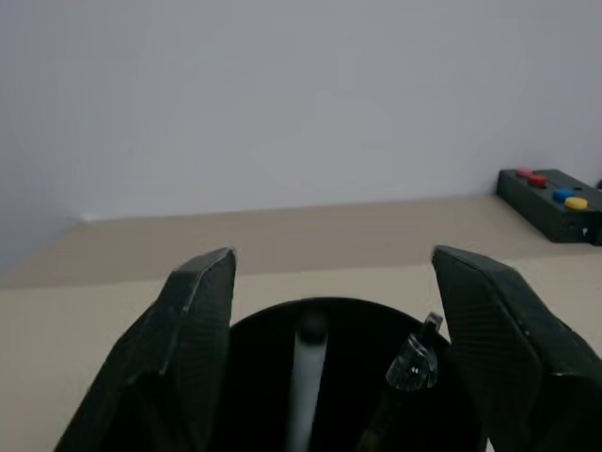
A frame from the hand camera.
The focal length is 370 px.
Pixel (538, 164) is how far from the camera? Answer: about 553 millimeters
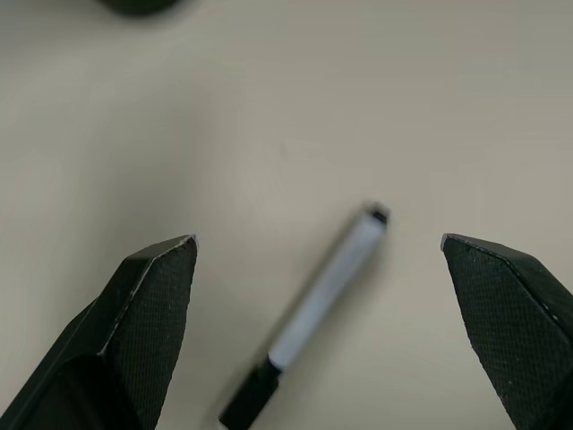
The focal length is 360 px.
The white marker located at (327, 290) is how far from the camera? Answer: about 127 millimeters
